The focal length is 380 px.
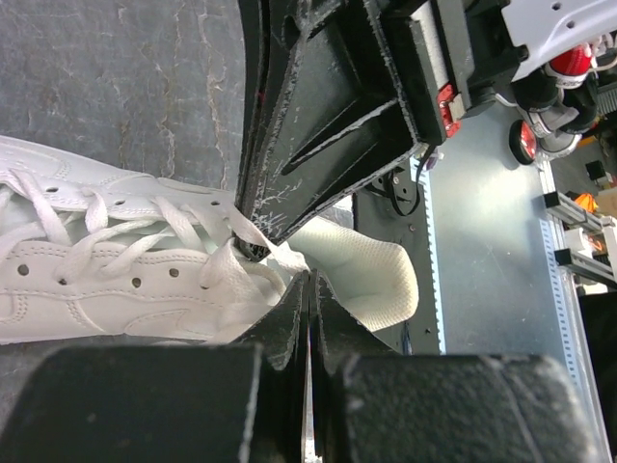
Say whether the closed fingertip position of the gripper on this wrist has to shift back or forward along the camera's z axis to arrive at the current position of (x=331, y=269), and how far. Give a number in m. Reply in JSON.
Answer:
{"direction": "forward", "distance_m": 0.099}

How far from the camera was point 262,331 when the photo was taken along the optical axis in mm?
89

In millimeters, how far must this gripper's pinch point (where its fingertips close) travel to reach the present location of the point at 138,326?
78

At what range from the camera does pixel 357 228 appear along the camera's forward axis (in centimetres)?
36.7

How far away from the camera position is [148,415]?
3.0 centimetres

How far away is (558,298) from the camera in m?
0.652

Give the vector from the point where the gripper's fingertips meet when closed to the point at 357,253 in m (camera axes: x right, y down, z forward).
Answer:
(0.027, -0.007, 0.072)

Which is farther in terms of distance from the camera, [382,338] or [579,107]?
[579,107]

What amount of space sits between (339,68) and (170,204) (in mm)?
86

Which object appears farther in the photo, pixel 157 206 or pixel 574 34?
pixel 574 34

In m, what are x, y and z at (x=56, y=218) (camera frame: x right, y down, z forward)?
(-0.099, -0.006, 0.144)

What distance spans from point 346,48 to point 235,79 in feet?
0.689

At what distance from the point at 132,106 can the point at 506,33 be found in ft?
0.985

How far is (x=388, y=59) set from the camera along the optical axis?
0.125 meters

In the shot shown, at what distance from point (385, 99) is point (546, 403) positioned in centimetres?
12.2

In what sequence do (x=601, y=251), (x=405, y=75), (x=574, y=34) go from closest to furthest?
(x=405, y=75), (x=574, y=34), (x=601, y=251)

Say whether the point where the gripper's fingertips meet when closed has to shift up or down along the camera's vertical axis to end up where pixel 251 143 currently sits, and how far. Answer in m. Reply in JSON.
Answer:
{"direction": "up", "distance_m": 0.051}

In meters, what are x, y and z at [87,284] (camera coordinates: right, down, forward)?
(-0.086, 0.019, 0.143)

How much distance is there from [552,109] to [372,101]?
27.56 inches

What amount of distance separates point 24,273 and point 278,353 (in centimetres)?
11.8

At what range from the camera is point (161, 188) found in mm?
179

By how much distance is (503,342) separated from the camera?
49.2cm

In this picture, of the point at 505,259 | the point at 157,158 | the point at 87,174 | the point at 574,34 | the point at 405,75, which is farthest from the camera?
the point at 505,259

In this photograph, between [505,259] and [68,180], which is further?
[505,259]

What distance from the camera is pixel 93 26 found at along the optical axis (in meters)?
0.250

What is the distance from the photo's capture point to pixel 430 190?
465 mm

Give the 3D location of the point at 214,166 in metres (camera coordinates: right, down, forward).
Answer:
(-0.075, -0.050, 0.283)
